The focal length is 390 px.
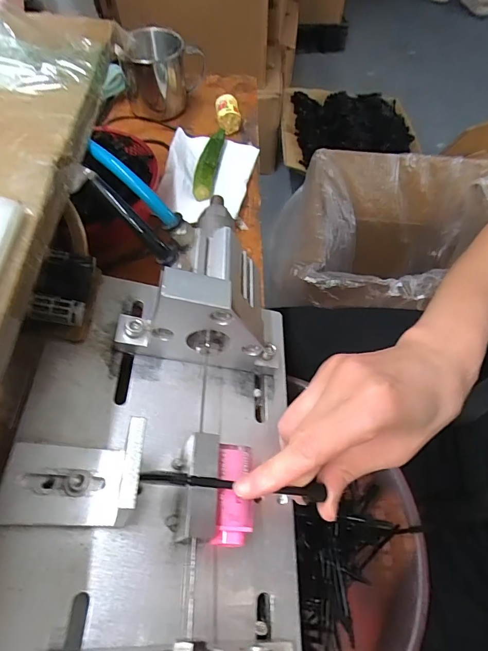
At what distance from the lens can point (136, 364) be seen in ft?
0.81

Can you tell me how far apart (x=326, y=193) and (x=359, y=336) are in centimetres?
44.5

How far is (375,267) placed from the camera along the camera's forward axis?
1.05m

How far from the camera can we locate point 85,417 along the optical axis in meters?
0.22

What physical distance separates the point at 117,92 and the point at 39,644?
518 mm

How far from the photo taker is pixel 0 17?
23.7 cm

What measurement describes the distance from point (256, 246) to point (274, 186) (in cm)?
115.1

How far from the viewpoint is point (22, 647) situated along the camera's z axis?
16.5 cm

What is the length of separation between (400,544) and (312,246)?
0.50 metres

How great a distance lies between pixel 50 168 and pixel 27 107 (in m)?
0.06

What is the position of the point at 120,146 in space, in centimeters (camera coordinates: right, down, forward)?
(-11.2, -16.3, 35.5)

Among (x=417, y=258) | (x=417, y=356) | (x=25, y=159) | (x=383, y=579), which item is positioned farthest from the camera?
(x=417, y=258)

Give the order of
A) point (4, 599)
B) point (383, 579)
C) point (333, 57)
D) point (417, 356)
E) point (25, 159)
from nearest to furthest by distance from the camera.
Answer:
point (4, 599) < point (25, 159) < point (417, 356) < point (383, 579) < point (333, 57)

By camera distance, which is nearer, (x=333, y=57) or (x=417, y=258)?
(x=417, y=258)

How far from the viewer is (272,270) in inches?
34.37

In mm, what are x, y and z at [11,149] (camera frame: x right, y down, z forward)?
(-117, -88, 197)

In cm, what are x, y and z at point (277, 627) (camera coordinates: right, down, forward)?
(1.7, 15.3, 19.8)

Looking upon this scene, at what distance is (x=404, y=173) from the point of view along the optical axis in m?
0.90

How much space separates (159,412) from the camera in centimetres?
23.6

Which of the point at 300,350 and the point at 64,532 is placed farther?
the point at 300,350

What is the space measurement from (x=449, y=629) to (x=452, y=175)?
0.87 m

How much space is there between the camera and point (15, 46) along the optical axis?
0.23 meters

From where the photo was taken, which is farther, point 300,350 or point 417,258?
point 417,258
